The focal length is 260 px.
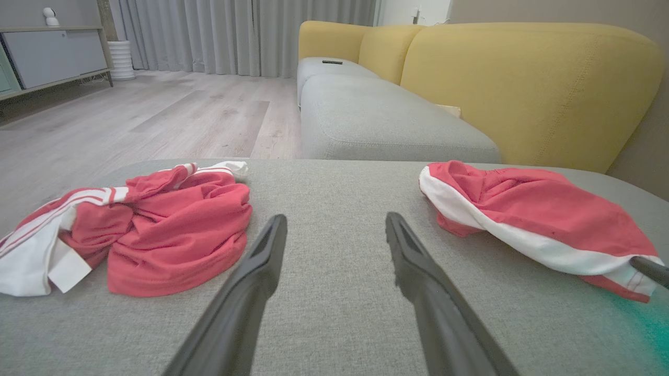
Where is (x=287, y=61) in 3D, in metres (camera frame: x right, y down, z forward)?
(-0.644, -1.872, 3.444)

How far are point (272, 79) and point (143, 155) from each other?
252.8 cm

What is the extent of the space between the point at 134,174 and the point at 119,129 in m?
1.49

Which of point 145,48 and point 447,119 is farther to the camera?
point 145,48

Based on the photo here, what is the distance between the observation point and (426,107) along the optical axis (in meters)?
0.97

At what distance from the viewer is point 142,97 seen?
6.815 feet

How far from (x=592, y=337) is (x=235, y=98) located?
2.57m

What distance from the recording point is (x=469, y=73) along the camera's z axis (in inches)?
38.10

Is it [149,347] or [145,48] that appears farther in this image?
[145,48]

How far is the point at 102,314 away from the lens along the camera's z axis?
0.18 meters

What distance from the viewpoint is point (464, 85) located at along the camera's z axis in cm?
99.4

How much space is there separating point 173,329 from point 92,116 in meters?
2.16

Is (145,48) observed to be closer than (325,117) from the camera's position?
No

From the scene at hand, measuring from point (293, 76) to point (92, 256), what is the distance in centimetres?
378.7

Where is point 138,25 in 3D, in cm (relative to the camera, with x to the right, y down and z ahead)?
(-237.3, -210.7, 295.2)

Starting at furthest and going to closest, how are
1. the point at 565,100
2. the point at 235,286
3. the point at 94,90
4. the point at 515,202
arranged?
1. the point at 94,90
2. the point at 565,100
3. the point at 515,202
4. the point at 235,286

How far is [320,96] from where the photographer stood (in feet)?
3.31

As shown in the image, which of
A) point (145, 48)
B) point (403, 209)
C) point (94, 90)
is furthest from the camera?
point (145, 48)

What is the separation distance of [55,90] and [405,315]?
330.3 cm

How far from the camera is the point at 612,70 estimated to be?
56.9cm

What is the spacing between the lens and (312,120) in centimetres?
87.0

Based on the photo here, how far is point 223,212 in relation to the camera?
0.774 feet

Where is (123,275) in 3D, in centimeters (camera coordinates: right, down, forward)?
(-16.8, 6.1, 19.7)
